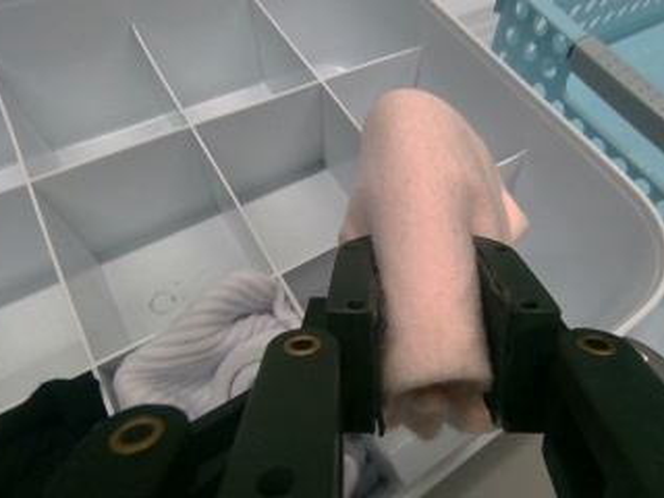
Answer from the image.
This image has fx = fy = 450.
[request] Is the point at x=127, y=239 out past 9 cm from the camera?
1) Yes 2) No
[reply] 1
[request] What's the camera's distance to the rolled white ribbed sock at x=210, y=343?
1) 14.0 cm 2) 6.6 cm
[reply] 1
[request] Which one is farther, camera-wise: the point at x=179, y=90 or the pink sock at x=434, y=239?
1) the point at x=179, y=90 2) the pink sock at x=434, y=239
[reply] 1
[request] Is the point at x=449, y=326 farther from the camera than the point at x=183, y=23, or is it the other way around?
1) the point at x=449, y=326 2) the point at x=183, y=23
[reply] 2
